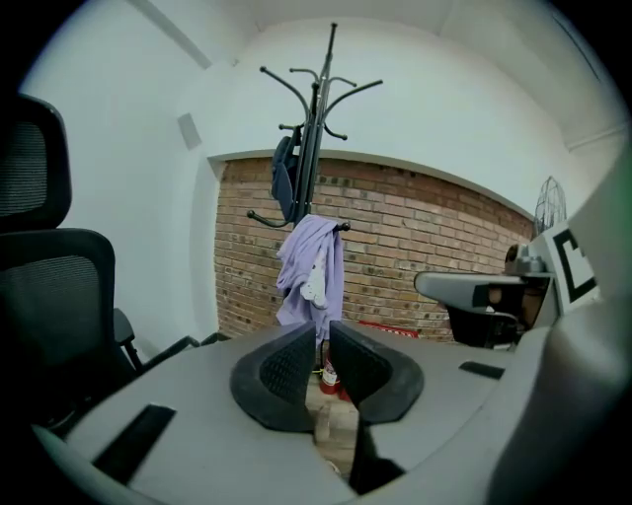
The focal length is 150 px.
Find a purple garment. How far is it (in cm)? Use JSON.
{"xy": [314, 234], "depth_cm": 33.8}
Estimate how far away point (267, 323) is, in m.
0.945
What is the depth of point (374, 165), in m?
0.735
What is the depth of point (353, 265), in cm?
81.2
